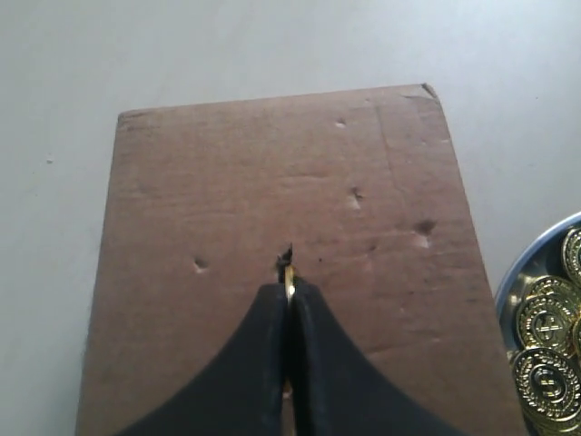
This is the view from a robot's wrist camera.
Compare the depth of the spot at (283,269) and the spot at (505,292). Which is farther?
Answer: The spot at (505,292)
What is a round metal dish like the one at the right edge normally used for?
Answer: Holding or serving small items.
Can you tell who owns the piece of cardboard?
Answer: No, the photo can't show that.
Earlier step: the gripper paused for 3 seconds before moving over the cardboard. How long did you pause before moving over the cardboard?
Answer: 3 seconds.
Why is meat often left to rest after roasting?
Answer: So it keeps its juices when cut.
Judge whether the gold coin near (289,275) lies more than 70 mm away from the camera.
Answer: Yes
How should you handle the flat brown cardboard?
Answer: Grip it gently by an edge, without bending it.
